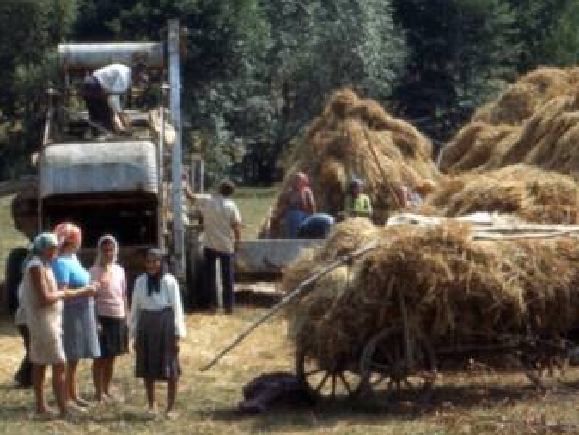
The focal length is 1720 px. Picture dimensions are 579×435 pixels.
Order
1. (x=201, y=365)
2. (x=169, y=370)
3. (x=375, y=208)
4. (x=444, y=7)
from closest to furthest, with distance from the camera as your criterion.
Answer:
(x=169, y=370)
(x=201, y=365)
(x=375, y=208)
(x=444, y=7)

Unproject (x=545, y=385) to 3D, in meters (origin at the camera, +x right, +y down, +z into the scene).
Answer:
(2.16, 1.42, 14.53)

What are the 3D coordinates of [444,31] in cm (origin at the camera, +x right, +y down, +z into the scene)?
(507, -608, 5629)

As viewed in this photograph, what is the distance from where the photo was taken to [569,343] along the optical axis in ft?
48.6

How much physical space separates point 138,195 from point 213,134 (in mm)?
26705

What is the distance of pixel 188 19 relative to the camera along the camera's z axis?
4663 centimetres

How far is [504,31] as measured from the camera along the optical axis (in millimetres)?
57494

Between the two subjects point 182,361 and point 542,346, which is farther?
point 182,361

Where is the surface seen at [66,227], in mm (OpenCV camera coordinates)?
(-1914, 87, 14913)

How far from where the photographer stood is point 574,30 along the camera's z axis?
60351mm

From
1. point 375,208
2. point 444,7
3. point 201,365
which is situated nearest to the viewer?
point 201,365

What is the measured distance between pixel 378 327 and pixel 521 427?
1.83 metres

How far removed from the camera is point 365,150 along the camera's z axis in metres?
27.3

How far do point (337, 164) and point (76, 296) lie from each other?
12952mm

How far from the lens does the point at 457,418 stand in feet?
44.6

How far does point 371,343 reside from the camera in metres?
14.2

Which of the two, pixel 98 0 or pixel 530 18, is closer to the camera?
pixel 98 0

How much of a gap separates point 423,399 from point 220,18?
3322 centimetres

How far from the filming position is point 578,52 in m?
59.5

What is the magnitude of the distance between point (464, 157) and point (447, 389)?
483 inches

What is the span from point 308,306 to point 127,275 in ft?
21.9

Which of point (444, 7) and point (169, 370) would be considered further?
point (444, 7)

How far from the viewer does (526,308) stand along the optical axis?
1430cm
